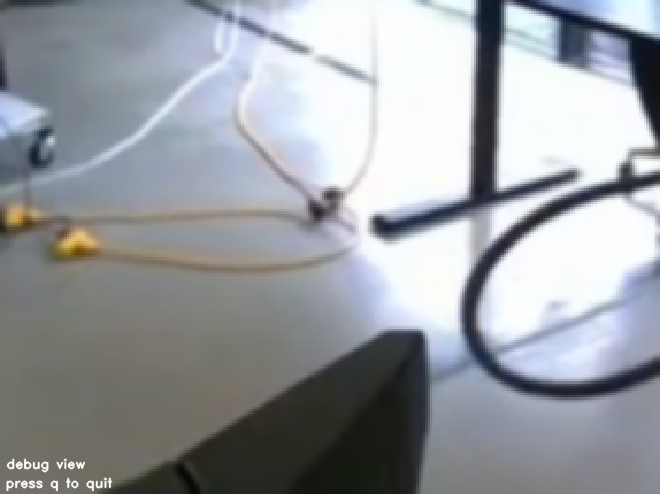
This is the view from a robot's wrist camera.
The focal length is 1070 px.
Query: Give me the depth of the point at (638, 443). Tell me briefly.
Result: The camera is 2.14 m from the point at (638, 443).
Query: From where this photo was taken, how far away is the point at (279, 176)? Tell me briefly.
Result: Maybe 3.39 m.
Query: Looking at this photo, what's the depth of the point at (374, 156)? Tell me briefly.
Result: Roughly 3.53 m.
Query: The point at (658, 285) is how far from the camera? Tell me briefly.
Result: It's about 2.75 m away.
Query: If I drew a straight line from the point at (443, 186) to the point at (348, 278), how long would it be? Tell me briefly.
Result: The distance is about 0.62 m.
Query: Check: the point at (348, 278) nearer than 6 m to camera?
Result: Yes.
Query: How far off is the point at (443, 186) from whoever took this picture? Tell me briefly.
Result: Looks like 3.30 m.
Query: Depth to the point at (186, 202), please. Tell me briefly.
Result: 3.22 m.
